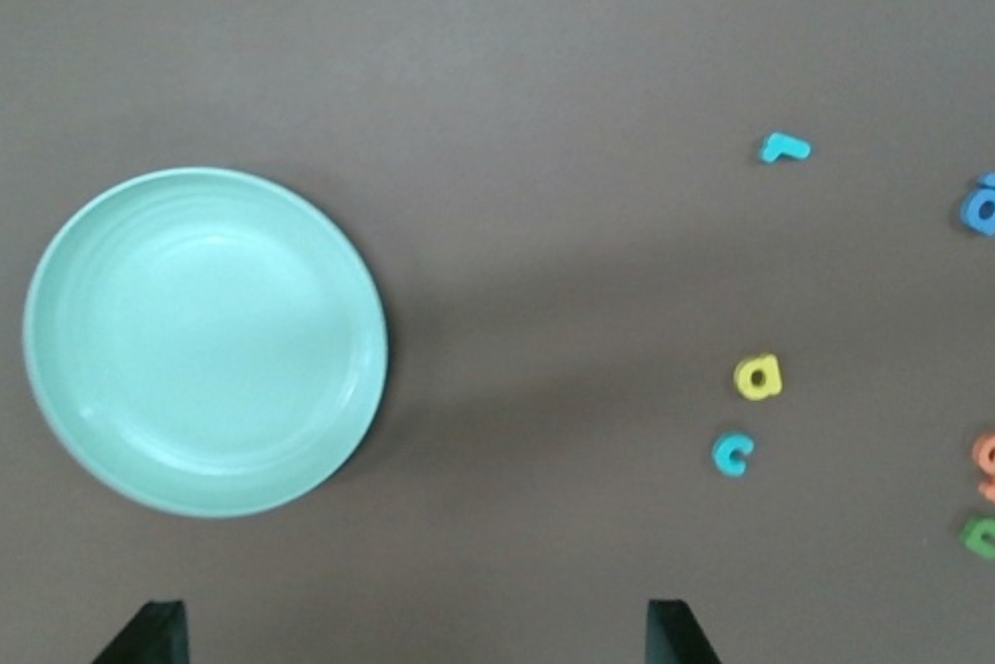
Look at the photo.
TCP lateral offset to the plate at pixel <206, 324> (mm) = left: 141
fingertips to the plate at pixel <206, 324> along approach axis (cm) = 28.6
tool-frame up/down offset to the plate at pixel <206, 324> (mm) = up: 36
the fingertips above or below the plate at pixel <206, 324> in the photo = below
